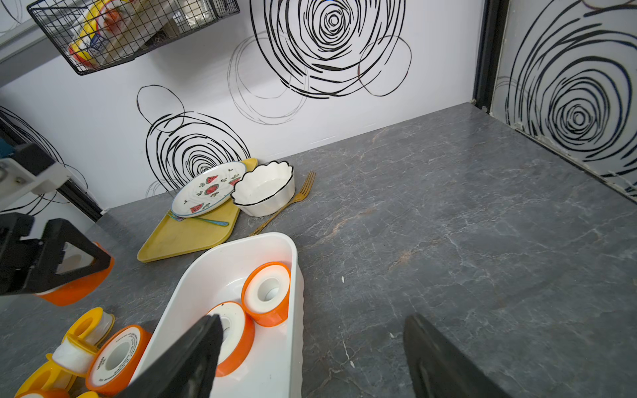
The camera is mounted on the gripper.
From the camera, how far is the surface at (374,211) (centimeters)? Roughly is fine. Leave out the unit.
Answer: 37
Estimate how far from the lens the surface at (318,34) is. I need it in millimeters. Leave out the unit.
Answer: 496
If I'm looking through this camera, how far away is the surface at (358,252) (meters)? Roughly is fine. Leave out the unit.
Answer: 0.32
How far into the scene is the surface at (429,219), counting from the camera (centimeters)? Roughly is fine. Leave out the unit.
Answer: 32
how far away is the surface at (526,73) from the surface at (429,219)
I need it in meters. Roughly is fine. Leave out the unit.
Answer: 0.36
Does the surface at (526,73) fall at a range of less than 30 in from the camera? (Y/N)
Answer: Y
